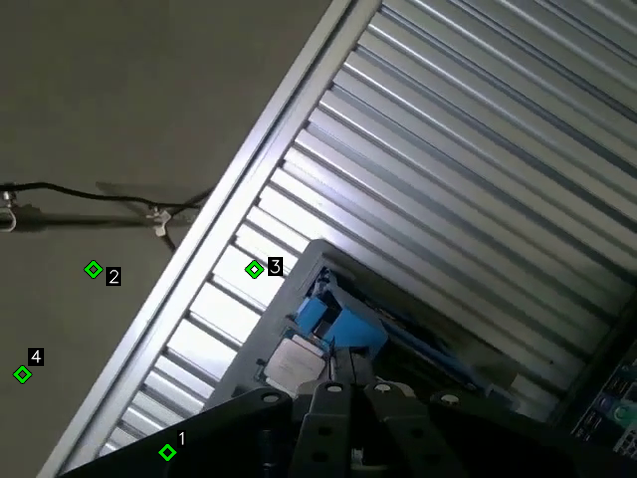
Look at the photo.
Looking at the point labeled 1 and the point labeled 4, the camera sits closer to the point labeled 1.
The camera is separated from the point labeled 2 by 114.4 cm.
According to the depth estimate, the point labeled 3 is 34.7 cm from the camera.
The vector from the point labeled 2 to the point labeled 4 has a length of 39.4 cm.
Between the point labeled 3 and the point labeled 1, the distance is 26.9 cm.
